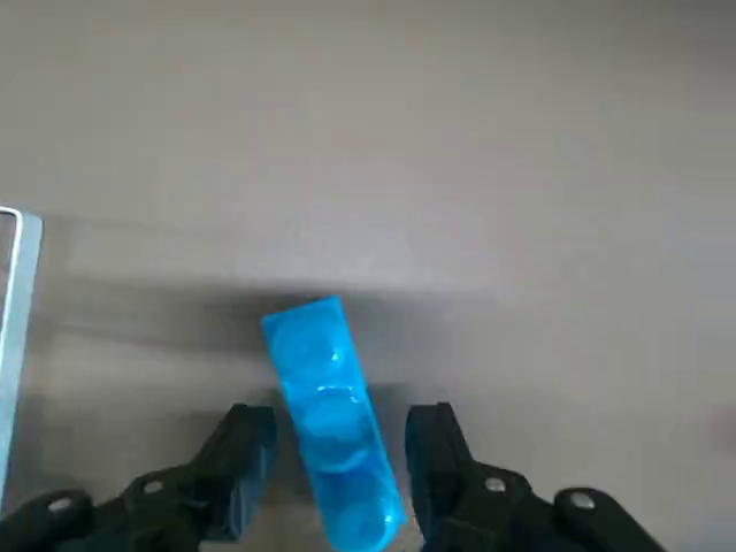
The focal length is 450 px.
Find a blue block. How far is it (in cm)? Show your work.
Position in the image: (307, 338)
Opposite edges: (299, 440), (374, 417)
Size in the image = sqrt((374 - 299)**2 + (440 - 417)**2) = 78 px
Actual size ~ 2.8 cm
Distance = focal length * actual size / size in the image = 450 * 2.8 / 78 = 16.2 cm
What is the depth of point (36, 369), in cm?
20.0
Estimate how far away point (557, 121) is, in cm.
22.7
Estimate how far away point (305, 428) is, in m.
0.158
